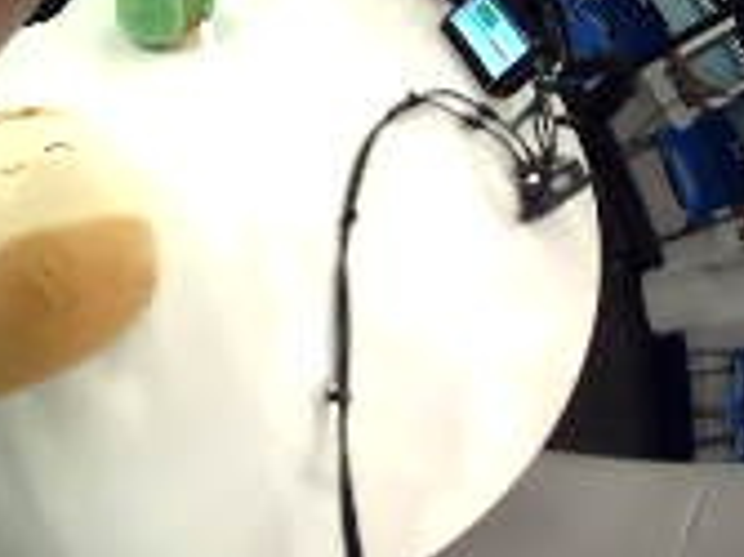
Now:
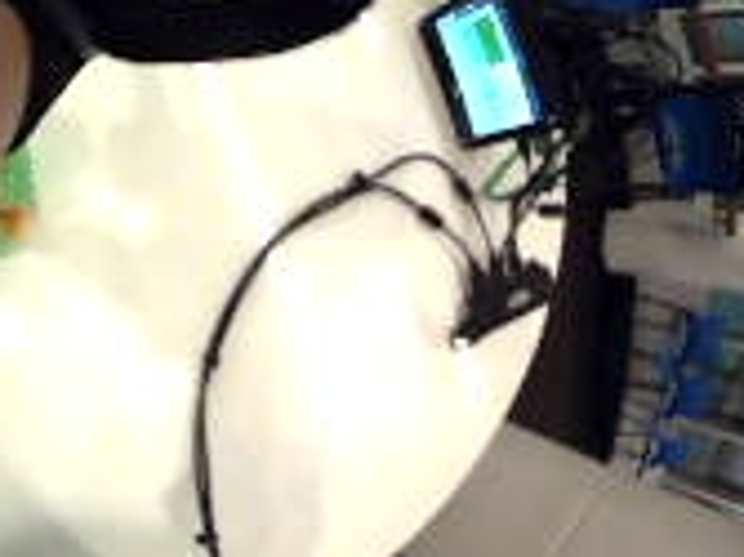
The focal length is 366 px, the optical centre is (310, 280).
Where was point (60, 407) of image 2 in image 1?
[192, 192]
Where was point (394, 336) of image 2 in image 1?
[478, 207]
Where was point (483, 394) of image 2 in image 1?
[568, 295]
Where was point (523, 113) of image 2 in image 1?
[520, 46]
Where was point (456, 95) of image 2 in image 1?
[476, 62]
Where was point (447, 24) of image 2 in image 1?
[458, 17]
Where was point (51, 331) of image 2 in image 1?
[202, 132]
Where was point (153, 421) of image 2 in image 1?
[284, 217]
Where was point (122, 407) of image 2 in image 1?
[256, 200]
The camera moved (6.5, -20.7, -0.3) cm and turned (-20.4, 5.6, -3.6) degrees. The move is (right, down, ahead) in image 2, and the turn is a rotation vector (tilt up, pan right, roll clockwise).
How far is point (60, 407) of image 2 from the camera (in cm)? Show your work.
Match in image 1: (192, 192)
Lens distortion: too large to triangulate
Depth by eye ≈ 17.8 cm
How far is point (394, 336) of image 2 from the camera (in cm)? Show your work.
Match in image 1: (478, 207)
Lens distortion: too large to triangulate
Depth by eye ≈ 28.1 cm
